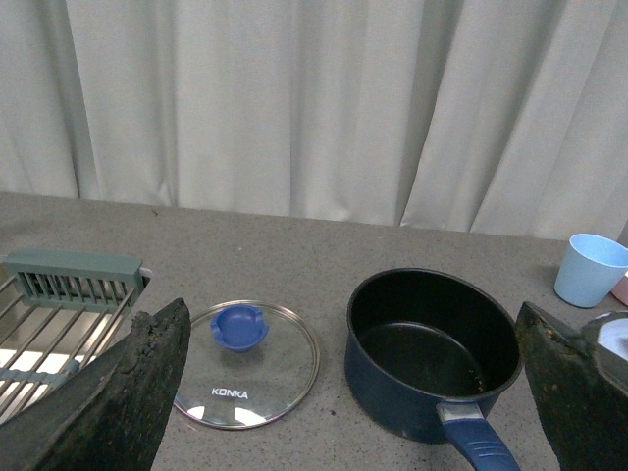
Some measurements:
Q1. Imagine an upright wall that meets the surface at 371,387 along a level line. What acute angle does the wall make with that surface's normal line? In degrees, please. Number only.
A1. 84

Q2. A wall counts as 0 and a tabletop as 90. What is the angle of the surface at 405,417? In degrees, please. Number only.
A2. 7

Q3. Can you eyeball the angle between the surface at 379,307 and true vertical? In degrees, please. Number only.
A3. 3

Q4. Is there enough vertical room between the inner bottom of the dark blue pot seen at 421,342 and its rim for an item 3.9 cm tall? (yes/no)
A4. Yes

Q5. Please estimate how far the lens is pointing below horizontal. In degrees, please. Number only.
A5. 33

